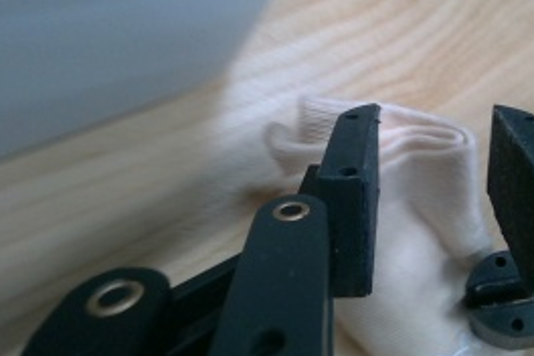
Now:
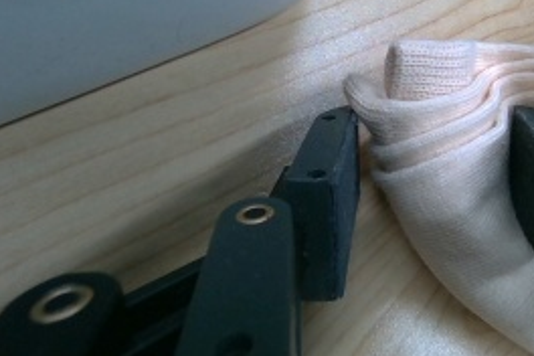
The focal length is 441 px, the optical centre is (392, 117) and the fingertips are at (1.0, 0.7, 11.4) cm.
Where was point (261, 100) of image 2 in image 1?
[188, 155]
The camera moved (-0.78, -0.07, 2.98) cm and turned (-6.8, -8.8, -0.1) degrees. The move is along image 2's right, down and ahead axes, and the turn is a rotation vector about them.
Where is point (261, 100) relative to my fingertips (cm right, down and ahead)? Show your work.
In image 1: (188, 155)
Lens distortion: small
With the camera's turn undone = (188, 155) rotated by (6.8, 8.8, 0.1) degrees = (266, 102)
Shift in x = 266 - 261 = 5 px, too small to triangulate
Depth by eye: about 11.0 cm
Right of the camera = (x - centre x) * depth / focal length = (261 - 392) * 11.0 / 441 = -3.3 cm
Down from the camera = (y - centre y) * depth / focal length = (100 - 117) * 11.0 / 441 = -0.4 cm
From the fingertips = (right, down, depth) - fingertips = (-3.3, -0.4, 11.0) - (1.0, 0.7, 11.4) = (-4.3, -1.1, -0.4) cm
Between the fingers? maybe
